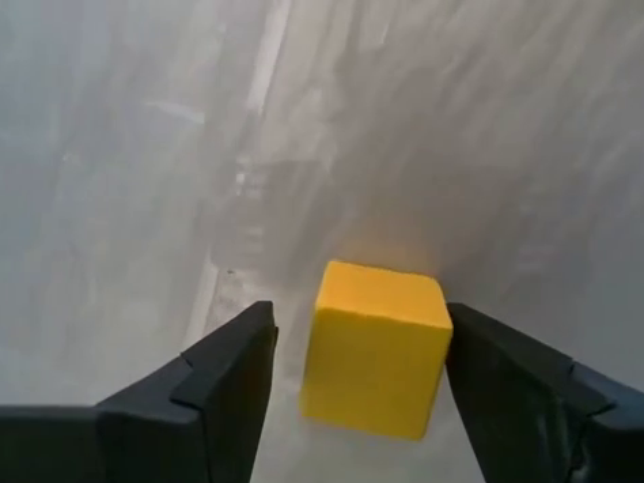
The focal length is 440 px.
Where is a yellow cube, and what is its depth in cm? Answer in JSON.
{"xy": [374, 346], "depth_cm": 9.2}
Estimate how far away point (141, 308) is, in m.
0.135
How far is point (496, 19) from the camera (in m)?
0.100
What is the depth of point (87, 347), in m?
0.143
